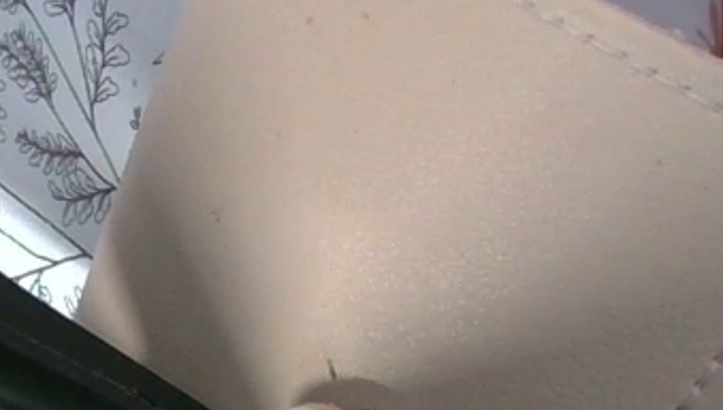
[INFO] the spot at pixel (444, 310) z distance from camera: 9.1 cm
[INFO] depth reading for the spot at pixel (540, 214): 8.4 cm
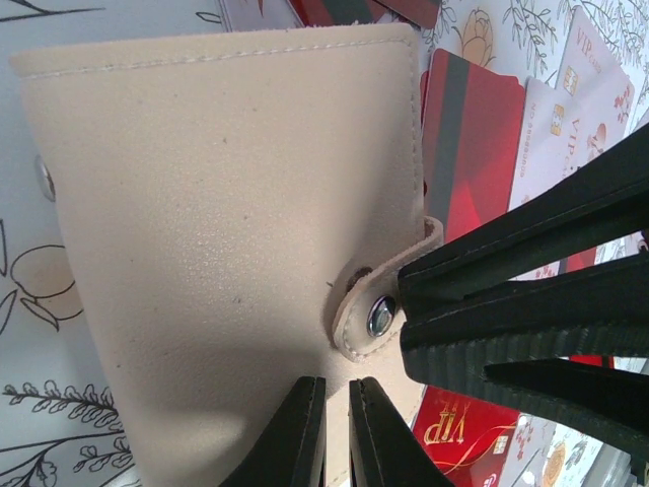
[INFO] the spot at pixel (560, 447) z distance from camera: 25.3 cm
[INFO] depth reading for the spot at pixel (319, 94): 7.6 cm
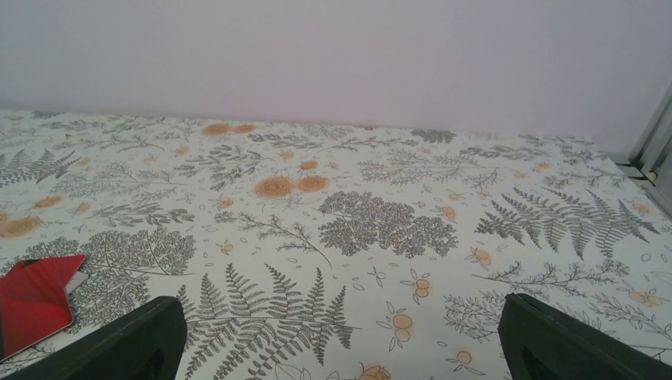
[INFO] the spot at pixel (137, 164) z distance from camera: 41.1 cm
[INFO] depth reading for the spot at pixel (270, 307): 24.2 cm
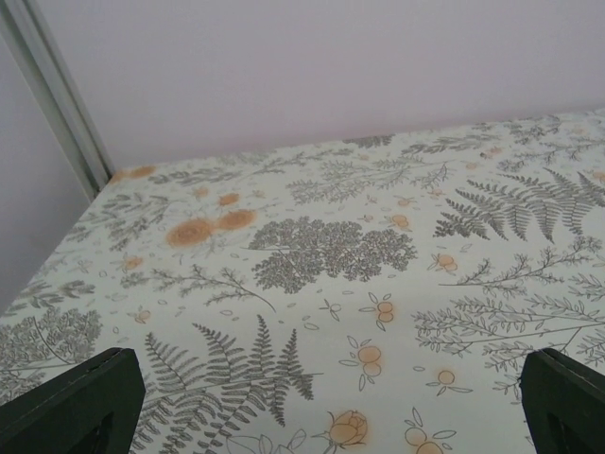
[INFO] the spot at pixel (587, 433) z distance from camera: 7.0 cm
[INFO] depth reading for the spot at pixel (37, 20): 40.7 cm
